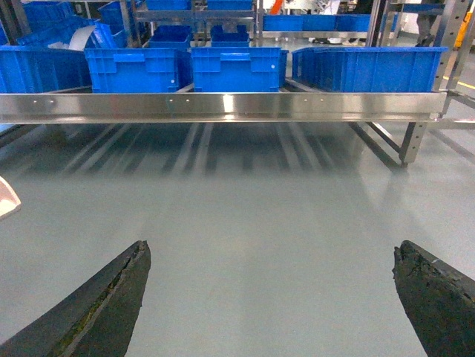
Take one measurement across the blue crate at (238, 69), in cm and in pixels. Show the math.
Physical size: about 29.4 cm
Endpoints: (194, 69), (279, 69)
Size in pixels = 279 - 194 = 85 px
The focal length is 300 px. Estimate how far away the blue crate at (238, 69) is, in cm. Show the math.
Distance from the camera = focal length * physical size / size in pixels = 300 * 29.4 / 85 = 103.8 cm
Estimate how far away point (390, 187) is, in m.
1.190
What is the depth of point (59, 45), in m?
1.439
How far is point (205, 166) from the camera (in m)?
1.358
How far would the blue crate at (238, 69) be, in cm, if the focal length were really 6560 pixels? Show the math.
Distance from the camera = focal length * physical size / size in pixels = 6560 * 29.4 / 85 = 2269.0 cm
